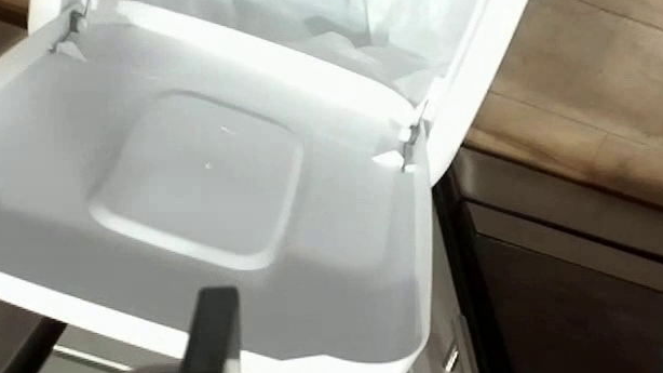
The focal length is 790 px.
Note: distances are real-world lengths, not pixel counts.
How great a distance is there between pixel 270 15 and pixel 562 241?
429 mm

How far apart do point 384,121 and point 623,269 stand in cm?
40.8

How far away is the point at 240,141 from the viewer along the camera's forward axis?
1.675 ft

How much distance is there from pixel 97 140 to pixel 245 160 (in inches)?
3.53

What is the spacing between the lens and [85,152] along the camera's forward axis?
44.5cm

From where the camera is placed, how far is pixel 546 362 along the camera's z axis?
60.5 centimetres

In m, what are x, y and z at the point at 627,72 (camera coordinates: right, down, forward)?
(0.408, -0.155, 1.120)

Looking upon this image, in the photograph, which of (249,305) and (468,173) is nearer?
(249,305)

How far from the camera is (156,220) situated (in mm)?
417

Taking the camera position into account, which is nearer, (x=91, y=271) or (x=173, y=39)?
(x=91, y=271)

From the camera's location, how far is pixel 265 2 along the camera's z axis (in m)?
0.65

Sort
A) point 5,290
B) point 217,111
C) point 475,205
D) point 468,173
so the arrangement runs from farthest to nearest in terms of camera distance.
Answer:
1. point 468,173
2. point 475,205
3. point 217,111
4. point 5,290

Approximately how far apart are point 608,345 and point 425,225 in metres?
0.29

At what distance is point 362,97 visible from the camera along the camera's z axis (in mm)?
596

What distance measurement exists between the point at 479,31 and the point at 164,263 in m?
0.27

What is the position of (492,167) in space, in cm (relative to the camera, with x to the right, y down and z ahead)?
(21.7, -2.5, 107.7)

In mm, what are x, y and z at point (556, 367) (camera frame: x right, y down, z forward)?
(173, 139, 606)

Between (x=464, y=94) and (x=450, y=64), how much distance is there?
0.02 meters

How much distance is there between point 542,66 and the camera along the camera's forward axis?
44.18 inches

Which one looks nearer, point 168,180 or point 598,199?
point 168,180

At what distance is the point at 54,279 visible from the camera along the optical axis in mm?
336

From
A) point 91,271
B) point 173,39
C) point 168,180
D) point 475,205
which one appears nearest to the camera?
point 91,271

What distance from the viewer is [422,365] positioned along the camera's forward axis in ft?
1.93
